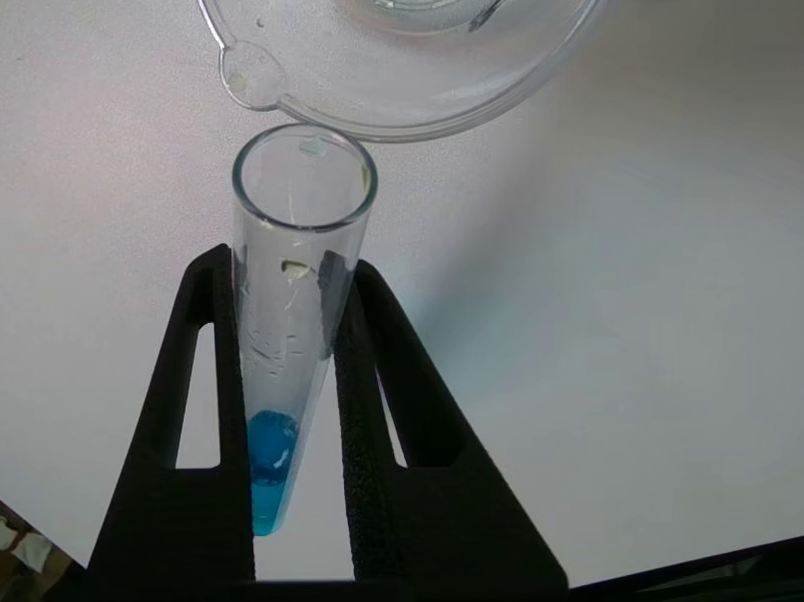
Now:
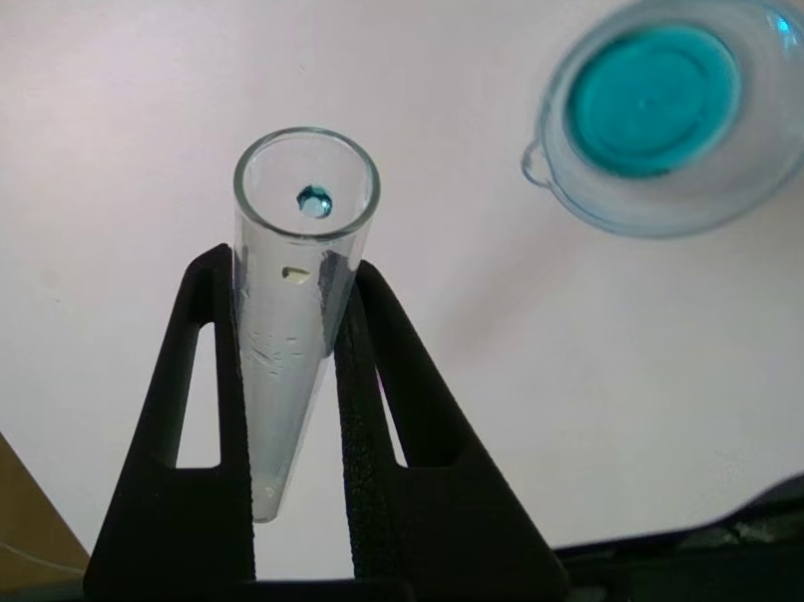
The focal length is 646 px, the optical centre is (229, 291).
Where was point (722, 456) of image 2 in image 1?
out of view
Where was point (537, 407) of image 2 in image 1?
[502, 382]
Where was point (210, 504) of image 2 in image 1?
on the gripper
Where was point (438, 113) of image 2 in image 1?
[172, 39]
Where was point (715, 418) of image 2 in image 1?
[790, 340]
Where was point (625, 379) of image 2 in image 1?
[608, 315]
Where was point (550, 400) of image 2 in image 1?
[514, 369]
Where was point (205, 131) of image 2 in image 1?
out of view
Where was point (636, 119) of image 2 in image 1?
out of view
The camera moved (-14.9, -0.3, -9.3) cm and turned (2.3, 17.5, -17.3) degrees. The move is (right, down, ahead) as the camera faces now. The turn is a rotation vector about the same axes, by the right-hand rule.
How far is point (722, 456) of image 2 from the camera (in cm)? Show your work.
Same point in image 1: out of view, so can't triangulate
Depth by eye ≈ 31.2 cm
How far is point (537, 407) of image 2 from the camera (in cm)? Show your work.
Same point in image 1: (502, 382)
Lens distortion: small
Without the rotation = (502, 382) rotated by (-2.3, -17.5, 17.3) degrees = (254, 445)
Parallax in x = 254 - 537 = -283 px
Pixels from centre = 254 - 229 = 25 px
Depth = (focal length · move right - pixels from centre · move ahead) / parallax = (646 · (-14.9) - 25 · (-9.3)) / (-283) = (-9625.4 - (-232.5)) / (-283) = -9392.9 / (-283) = 33.2 cm
